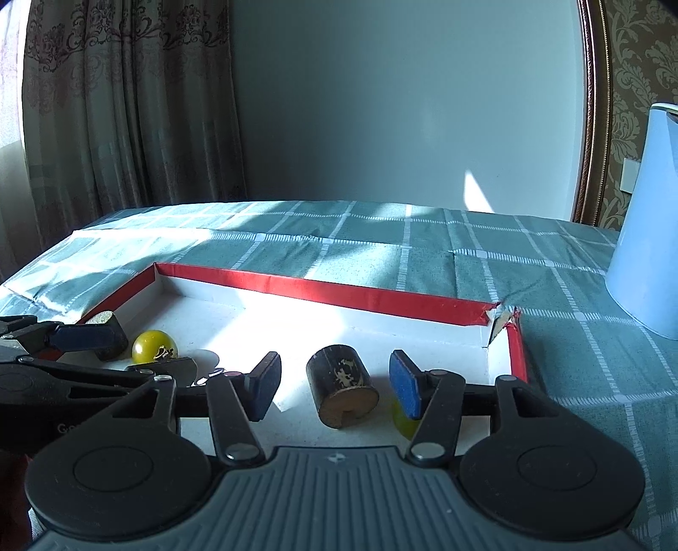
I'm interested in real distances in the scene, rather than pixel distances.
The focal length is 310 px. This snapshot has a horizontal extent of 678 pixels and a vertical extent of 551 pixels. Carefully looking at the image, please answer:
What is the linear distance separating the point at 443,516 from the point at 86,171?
1.052 m

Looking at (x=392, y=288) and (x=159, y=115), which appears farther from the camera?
(x=159, y=115)

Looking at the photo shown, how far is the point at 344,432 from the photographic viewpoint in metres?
0.163

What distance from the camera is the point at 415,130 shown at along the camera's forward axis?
2.822ft

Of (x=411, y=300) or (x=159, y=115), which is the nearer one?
(x=411, y=300)

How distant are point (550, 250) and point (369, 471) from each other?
412 mm

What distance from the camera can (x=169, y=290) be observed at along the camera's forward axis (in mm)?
290

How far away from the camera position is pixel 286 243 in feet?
1.245

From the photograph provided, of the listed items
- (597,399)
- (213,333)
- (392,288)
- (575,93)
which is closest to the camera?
(597,399)

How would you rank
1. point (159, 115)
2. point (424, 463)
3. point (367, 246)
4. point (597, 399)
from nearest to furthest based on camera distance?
point (424, 463)
point (597, 399)
point (367, 246)
point (159, 115)

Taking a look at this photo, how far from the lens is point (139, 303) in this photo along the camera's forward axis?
0.266 metres

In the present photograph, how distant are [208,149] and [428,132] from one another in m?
0.798

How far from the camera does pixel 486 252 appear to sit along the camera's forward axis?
34.3 centimetres

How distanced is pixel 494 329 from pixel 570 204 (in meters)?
0.745

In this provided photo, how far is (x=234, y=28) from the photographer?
0.924 m

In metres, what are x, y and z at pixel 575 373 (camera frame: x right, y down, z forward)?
(0.176, 0.067, 0.177)

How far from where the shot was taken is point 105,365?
20.4 cm

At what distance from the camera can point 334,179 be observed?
1.071m

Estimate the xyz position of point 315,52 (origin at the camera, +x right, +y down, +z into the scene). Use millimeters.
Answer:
(-67, -774, 864)

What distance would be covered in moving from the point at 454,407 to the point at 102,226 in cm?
70.4

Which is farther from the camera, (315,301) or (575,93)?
(575,93)

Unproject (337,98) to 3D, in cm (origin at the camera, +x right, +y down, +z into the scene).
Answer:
(0.7, -60.2, 91.9)

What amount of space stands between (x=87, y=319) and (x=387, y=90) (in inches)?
37.57
